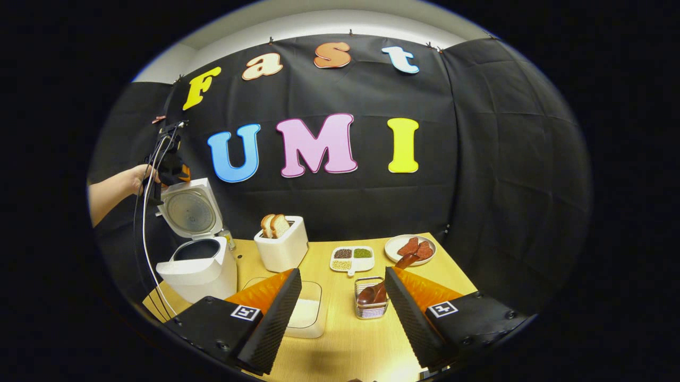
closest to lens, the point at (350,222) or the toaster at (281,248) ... the toaster at (281,248)
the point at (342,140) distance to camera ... 29 in
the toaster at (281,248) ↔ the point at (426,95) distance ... 41 in
